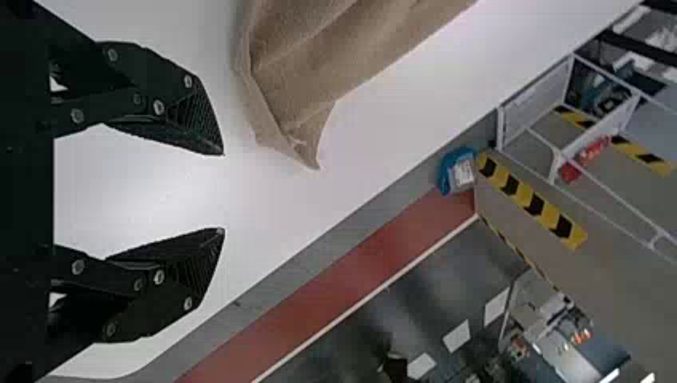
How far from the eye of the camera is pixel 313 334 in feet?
9.65

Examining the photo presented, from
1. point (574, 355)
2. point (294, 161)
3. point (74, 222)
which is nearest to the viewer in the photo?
point (74, 222)

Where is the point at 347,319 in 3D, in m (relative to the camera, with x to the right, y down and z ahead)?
(0.034, 1.180, 3.141)

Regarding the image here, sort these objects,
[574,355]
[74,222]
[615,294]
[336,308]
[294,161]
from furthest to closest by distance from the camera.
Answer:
[574,355], [336,308], [615,294], [294,161], [74,222]

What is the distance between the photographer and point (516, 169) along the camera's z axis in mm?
2187

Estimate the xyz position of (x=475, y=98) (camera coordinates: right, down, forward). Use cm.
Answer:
(19.6, -13.7, 51.4)

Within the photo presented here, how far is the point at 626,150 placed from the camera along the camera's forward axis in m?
2.04

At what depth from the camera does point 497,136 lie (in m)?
2.18

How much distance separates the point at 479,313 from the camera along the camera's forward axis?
6.41 m

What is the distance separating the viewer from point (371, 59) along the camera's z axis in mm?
350

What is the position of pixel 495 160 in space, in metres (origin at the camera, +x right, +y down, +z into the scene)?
(1.003, -0.196, 2.279)

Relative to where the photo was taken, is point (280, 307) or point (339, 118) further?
point (280, 307)

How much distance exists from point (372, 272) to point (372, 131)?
2391 mm

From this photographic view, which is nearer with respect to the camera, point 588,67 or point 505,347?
point 588,67

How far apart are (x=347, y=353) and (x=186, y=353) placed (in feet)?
7.08

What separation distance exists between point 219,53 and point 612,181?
7.744 ft

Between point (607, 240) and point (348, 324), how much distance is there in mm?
2196

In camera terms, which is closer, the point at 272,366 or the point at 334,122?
the point at 334,122

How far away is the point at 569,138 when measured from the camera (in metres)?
2.18

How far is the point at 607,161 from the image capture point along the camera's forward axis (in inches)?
80.50

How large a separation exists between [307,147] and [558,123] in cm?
238.8

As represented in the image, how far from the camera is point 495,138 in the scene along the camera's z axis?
231.7 centimetres

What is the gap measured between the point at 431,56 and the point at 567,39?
0.910ft
